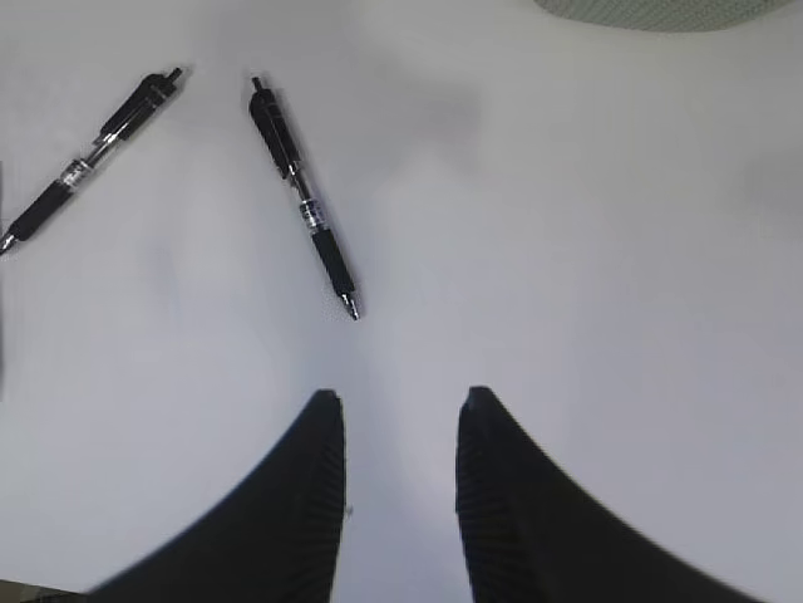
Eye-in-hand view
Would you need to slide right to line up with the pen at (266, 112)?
nope
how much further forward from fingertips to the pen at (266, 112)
9.9 inches ahead.
